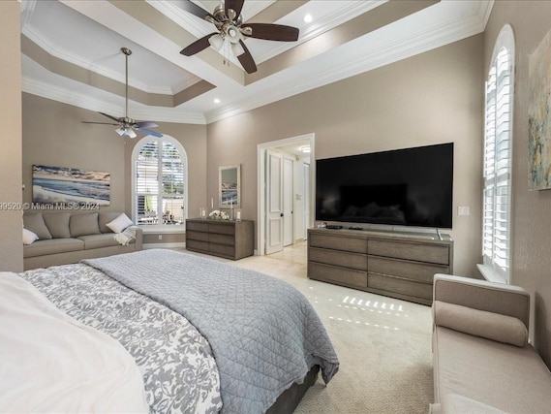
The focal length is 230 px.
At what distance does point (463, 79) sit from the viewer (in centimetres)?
273

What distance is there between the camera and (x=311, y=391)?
5.07 feet

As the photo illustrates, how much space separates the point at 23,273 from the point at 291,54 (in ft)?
13.2

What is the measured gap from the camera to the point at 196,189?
606 cm

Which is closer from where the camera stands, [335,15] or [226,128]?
[335,15]

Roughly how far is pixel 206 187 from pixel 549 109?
19.3ft

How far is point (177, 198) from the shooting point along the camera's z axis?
605cm

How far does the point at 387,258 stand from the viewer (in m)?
2.86

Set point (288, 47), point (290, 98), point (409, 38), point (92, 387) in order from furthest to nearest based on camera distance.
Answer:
point (290, 98) → point (288, 47) → point (409, 38) → point (92, 387)

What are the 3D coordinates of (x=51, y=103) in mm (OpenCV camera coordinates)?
(-4306, -2001, 4745)

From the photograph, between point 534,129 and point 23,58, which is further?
point 23,58

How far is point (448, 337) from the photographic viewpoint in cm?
133

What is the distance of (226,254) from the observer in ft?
16.1

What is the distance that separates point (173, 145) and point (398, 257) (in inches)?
219

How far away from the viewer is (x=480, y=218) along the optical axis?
8.68 ft

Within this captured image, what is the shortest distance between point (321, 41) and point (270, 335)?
148 inches

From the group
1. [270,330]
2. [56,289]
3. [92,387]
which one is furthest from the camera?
[56,289]

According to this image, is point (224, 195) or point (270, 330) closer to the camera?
point (270, 330)

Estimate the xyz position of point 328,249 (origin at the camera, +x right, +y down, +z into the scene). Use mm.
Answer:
(786, 624, 3389)

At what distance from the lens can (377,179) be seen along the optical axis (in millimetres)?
3156

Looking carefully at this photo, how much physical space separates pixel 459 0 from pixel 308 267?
3672 millimetres

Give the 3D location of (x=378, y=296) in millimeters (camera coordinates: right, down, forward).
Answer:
(1314, 1137, 2922)

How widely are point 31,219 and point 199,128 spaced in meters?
3.66
